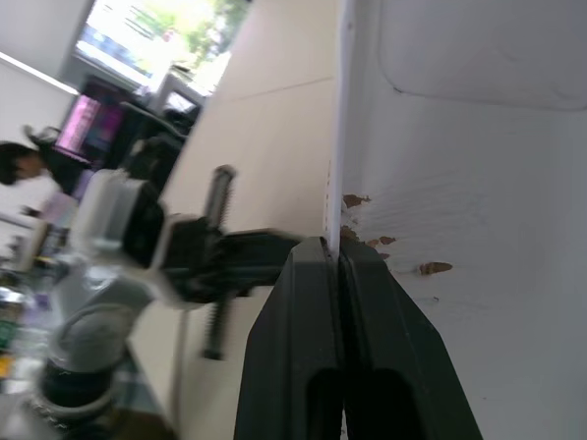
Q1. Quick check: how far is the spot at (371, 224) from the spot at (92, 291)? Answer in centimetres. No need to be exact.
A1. 24 centimetres.

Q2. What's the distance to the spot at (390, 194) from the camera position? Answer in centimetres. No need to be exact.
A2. 12 centimetres.

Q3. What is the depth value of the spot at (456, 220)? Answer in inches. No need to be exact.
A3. 5 inches.

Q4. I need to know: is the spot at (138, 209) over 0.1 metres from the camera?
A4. Yep.

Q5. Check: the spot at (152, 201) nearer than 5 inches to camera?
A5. Nope.

